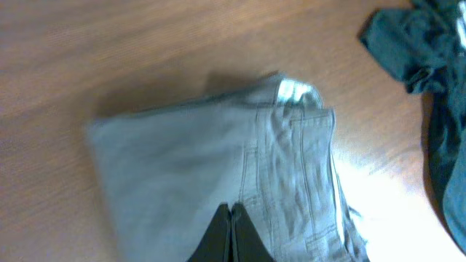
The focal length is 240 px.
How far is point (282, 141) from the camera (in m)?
0.29
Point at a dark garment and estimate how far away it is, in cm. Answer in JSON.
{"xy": [410, 37], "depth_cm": 37.6}
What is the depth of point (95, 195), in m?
0.24
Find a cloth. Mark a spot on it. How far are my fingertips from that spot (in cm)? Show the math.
Where the fingertips would meet: at (231, 215), depth ≈ 9.5 cm
Cloth: at (230, 148), depth ≈ 26.5 cm
Ahead = object depth - fingertip depth = 26.5 - 9.5 = 17.0 cm
Right of the fingertips ≈ -0.3 cm
Down from the fingertips ≈ -1.4 cm
Total distance = sqrt(ahead^2 + right^2 + down^2) = sqrt(17.0^2 + (-0.3)^2 + (-1.4)^2) = 17.1 cm
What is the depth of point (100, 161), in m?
0.23
